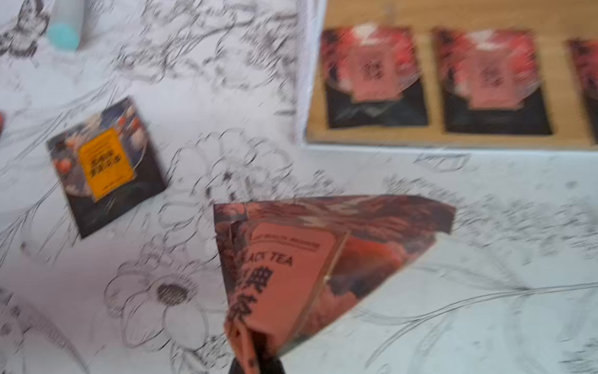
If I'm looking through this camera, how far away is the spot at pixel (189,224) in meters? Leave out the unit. 0.258
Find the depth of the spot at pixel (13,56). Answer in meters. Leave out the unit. 0.292
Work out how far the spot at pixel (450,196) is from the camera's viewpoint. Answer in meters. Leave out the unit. 0.277
